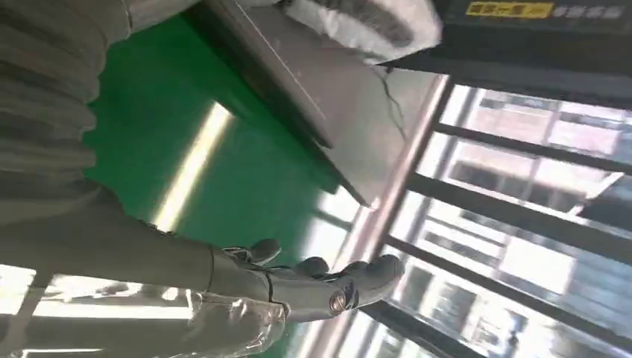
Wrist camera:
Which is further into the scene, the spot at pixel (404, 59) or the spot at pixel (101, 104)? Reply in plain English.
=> The spot at pixel (404, 59).
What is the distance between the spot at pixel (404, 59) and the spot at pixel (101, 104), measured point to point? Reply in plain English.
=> Around 0.374 m, point to point.
